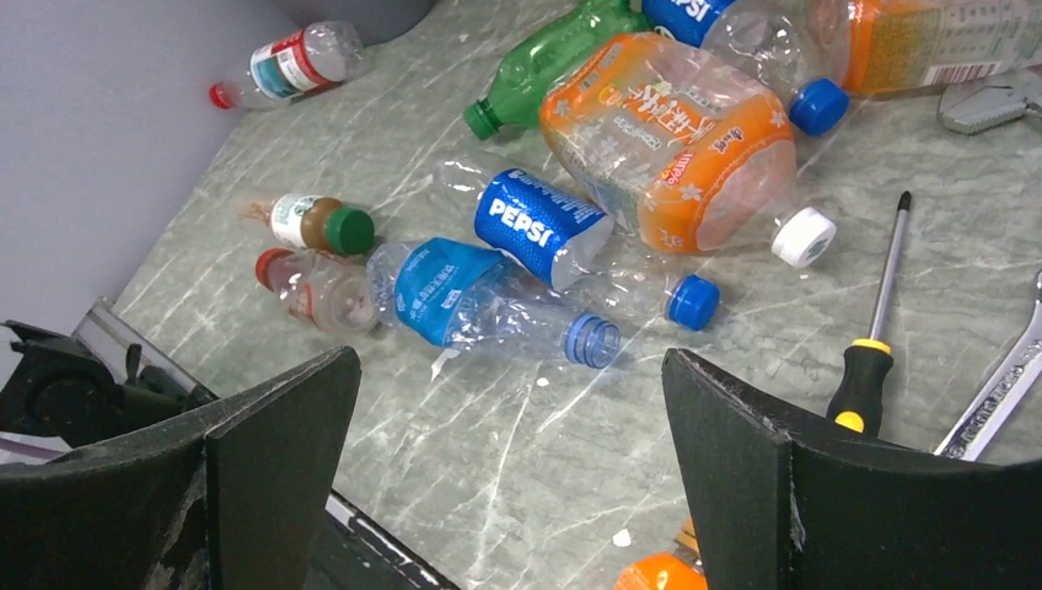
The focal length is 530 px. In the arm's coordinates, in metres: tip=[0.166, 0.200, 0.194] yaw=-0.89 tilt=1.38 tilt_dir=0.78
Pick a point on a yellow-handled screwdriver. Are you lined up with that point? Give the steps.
Yellow-handled screwdriver: at (855, 406)
Where the gripper would land, going straight down: (669, 466)
Offset right in the picture ≈ 0.096 m
Offset up in the picture ≈ 0.018 m
Picture right, in the arm's axes = (cos(yaw), sin(yaw)) = (cos(-0.89), sin(-0.89)) = (0.629, -0.777)
Picture up, in the arm's axes = (-sin(yaw), cos(yaw)) = (0.777, 0.629)
Move = offset right · picture right + offset up · picture up = 0.096 · (0.629, -0.777) + 0.018 · (0.777, 0.629) = (0.074, -0.063) m
New position = tip + move = (0.166, 0.200) + (0.074, -0.063) = (0.240, 0.137) m
Distance to move = √(0.074² + (-0.063)²) = 0.097 m
Lined up (within 0.02 m)? 0.097 ≥ 0.02, so no
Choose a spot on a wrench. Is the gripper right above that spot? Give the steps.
Wrench: at (1014, 375)
Where the gripper would land, going straight down: (669, 466)
Offset right in the picture ≈ 0.164 m
Offset up in the picture ≈ 0.029 m
Picture right, in the arm's axes = (cos(yaw), sin(yaw)) = (cos(-0.89), sin(-0.89)) = (0.629, -0.777)
Picture up, in the arm's axes = (-sin(yaw), cos(yaw)) = (0.777, 0.629)
Move = offset right · picture right + offset up · picture up = 0.164 · (0.629, -0.777) + 0.029 · (0.777, 0.629) = (0.126, -0.109) m
New position = tip + move = (0.166, 0.200) + (0.126, -0.109) = (0.292, 0.091) m
Distance to move = √(0.126² + (-0.109)²) = 0.167 m
Lined up (within 0.02 m)? 0.167 ≥ 0.02, so no
